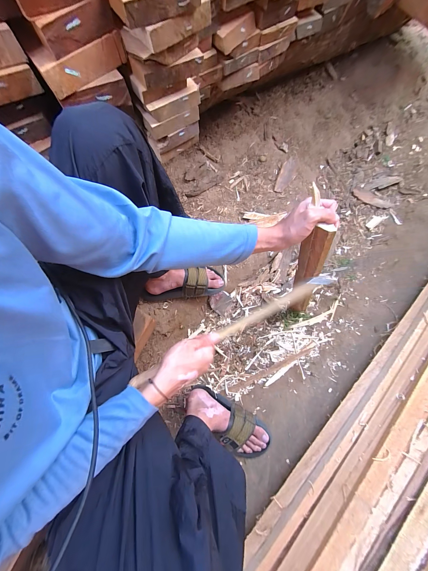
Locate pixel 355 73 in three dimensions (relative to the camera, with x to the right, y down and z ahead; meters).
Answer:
(0.610, -0.918, 0.960)

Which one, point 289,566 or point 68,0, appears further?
point 289,566

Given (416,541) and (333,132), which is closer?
(416,541)

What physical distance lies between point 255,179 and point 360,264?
0.516 m

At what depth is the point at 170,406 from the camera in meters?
0.722

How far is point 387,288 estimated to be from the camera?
2.507 feet

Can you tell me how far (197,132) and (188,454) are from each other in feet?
2.429

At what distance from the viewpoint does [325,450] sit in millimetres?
519

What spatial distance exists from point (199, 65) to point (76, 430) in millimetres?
660

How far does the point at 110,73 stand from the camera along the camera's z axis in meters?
0.404

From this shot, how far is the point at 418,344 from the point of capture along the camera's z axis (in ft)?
1.803

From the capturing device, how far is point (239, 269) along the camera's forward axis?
0.761 metres

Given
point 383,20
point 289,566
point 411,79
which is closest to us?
point 289,566

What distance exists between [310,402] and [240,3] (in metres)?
1.016

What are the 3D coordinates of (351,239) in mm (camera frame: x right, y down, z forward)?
(549, -185, 888)

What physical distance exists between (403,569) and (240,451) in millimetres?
350

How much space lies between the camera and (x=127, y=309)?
41.6 centimetres

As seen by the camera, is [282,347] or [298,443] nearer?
[298,443]

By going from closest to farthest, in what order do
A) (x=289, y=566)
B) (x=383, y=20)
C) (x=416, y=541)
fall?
(x=416, y=541)
(x=289, y=566)
(x=383, y=20)

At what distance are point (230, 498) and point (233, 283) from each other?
543mm

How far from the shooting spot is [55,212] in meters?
0.220

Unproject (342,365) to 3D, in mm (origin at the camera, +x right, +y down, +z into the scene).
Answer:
(392, 244, 680)

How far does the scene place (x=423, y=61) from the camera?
0.978m
